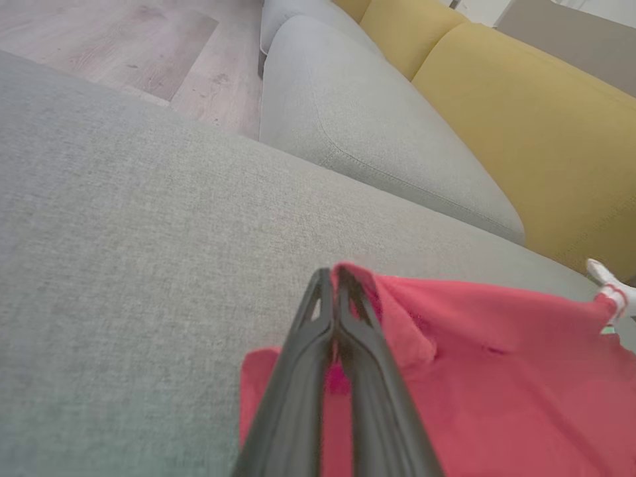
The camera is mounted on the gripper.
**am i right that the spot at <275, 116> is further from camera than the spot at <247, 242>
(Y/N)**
Y

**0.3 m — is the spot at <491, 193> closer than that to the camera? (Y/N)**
N

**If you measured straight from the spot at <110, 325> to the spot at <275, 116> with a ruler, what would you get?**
0.712 m

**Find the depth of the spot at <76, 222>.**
0.157 m

